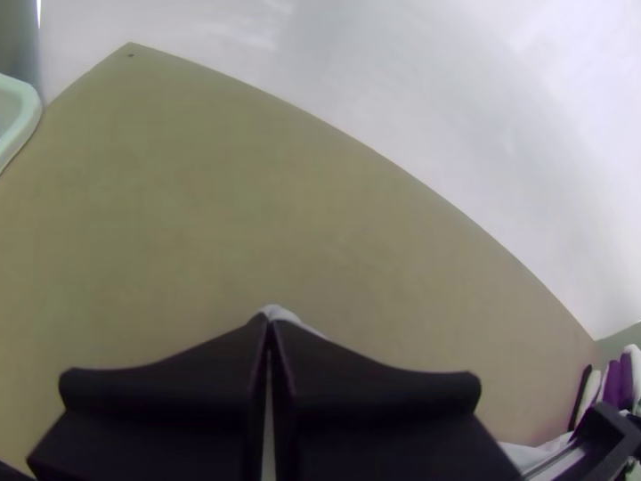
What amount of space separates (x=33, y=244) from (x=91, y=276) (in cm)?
5.1

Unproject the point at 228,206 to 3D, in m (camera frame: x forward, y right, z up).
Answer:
(0.214, -0.066, 0.025)

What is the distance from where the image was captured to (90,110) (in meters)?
0.191

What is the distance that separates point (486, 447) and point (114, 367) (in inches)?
7.03

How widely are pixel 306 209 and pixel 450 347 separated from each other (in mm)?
183

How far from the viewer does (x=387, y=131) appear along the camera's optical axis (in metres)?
0.422

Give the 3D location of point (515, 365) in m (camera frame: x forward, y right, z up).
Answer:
(0.304, 0.250, -0.149)

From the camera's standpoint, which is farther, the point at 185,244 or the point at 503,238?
the point at 503,238

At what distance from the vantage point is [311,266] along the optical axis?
0.225 m

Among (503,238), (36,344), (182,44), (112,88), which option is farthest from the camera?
(503,238)

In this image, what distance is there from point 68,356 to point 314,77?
1.351 feet

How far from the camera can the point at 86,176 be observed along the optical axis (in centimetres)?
17.0

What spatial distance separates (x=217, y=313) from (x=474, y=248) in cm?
30.4

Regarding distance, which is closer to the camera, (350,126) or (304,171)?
(304,171)

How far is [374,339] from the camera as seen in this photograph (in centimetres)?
22.4

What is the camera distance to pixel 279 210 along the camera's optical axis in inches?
9.16

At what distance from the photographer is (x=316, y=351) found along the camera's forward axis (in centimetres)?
6.7

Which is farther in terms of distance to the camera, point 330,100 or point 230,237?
point 330,100

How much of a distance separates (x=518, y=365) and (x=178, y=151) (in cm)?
44.0

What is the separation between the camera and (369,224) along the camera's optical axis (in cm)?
27.1

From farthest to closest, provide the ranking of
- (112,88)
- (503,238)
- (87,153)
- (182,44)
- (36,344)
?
1. (503,238)
2. (182,44)
3. (112,88)
4. (87,153)
5. (36,344)

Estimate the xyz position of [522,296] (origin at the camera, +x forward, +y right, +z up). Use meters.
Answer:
(0.369, 0.295, -0.076)

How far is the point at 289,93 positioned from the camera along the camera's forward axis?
405mm
